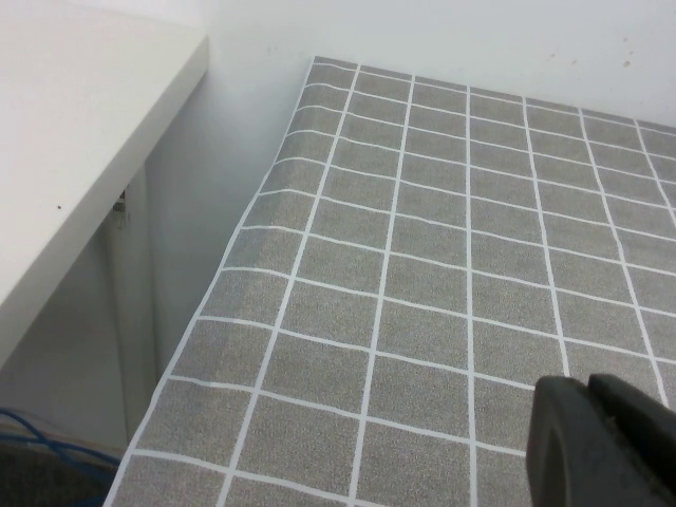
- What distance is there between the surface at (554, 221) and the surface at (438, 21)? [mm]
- About 208mm, straight-line.
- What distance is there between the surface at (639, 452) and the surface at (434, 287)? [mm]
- About 266mm, straight-line.
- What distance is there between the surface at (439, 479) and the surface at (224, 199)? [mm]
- About 458mm, straight-line.
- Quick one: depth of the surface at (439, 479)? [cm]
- About 26.1cm from the camera.
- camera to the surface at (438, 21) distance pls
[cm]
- About 52.7cm.
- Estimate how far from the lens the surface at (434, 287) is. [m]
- Its depth is about 0.353m.
